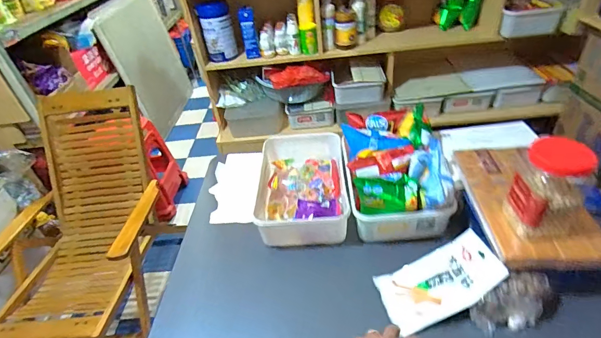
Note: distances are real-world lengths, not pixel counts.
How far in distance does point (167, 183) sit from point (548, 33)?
1962 millimetres

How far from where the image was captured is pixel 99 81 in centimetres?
221.0

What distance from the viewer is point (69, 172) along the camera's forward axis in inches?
68.62

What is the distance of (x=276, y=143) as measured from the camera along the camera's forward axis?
99.9 centimetres

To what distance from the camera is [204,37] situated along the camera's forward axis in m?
1.442

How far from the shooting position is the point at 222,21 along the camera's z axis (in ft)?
4.649

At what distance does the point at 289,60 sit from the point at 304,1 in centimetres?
23.0

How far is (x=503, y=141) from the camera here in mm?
1004

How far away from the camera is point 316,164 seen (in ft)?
3.265

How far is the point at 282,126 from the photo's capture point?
1.650 meters

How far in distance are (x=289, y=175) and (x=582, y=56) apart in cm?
124.6

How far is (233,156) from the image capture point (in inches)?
45.23

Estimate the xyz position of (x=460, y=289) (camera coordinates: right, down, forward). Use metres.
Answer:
(0.301, 0.226, 0.656)

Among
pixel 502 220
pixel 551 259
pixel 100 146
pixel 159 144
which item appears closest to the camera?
pixel 551 259

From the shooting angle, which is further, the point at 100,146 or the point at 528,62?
the point at 100,146

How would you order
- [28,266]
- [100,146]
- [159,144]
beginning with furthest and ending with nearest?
[159,144]
[100,146]
[28,266]

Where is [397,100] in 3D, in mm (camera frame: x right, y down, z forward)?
(439, -308, 1578)

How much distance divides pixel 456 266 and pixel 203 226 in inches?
23.41

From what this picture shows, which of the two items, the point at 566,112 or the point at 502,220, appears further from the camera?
the point at 566,112

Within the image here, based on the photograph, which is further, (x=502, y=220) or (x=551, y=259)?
(x=502, y=220)

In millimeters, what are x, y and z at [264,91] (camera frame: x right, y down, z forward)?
(-164, -359, 1630)

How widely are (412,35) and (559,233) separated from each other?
1.155m

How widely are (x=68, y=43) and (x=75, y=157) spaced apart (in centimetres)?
73.3
